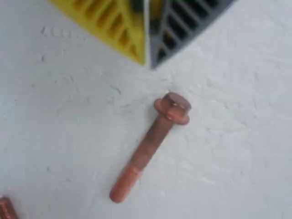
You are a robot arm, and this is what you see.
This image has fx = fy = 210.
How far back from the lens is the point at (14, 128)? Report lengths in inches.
7.5 inches.

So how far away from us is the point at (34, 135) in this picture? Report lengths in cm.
19.3 centimetres.

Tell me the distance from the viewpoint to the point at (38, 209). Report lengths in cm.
19.0 centimetres.

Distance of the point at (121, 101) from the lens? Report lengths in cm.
19.0 centimetres.

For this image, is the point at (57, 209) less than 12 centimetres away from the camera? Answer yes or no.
No.

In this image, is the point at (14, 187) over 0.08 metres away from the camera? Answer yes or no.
Yes.

